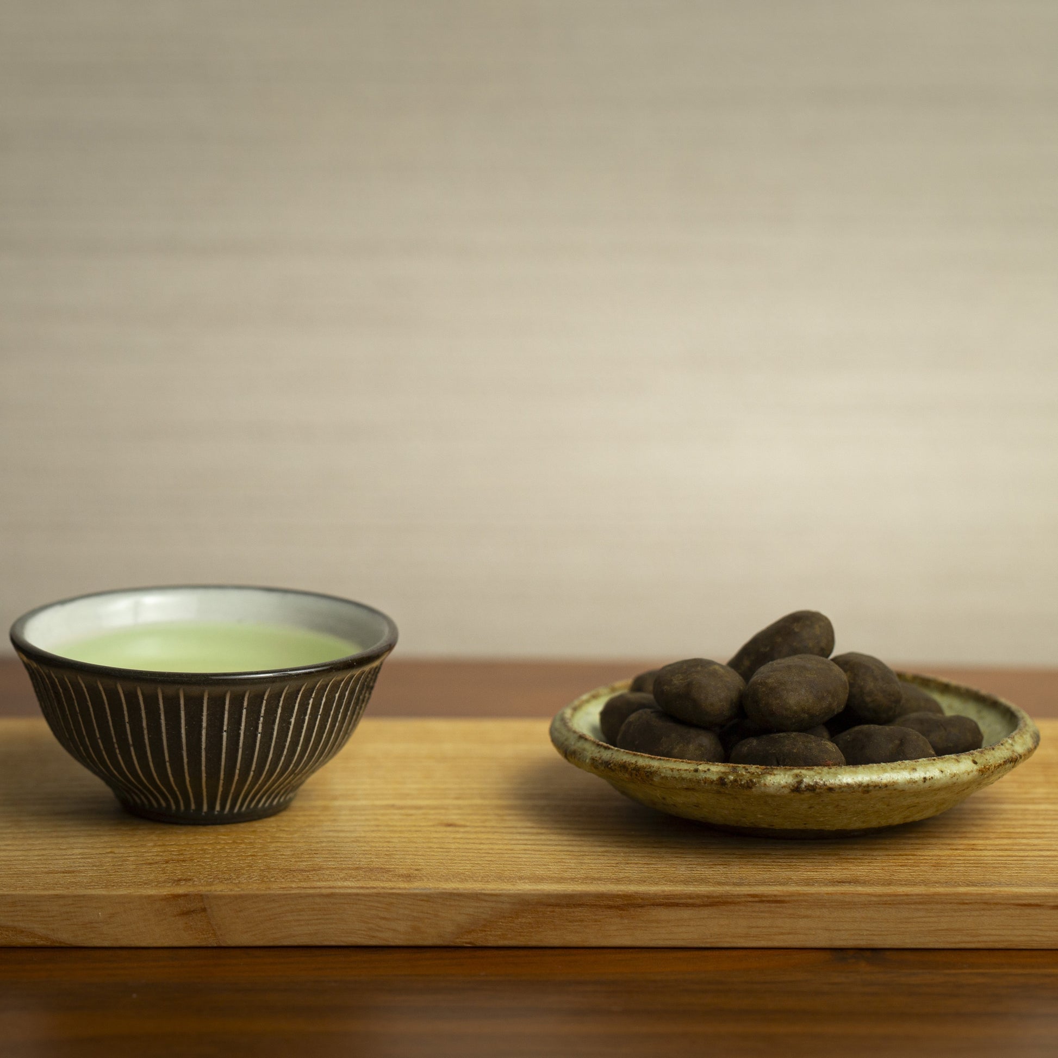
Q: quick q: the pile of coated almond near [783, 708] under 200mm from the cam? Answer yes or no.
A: No.
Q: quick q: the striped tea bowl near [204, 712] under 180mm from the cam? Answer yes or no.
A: No.
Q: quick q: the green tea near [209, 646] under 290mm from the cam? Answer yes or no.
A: No.
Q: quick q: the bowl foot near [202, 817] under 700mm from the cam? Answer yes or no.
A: Yes.
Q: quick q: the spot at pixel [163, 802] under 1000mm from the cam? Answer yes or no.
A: Yes.
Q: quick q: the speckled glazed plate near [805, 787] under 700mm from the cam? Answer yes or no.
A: Yes.
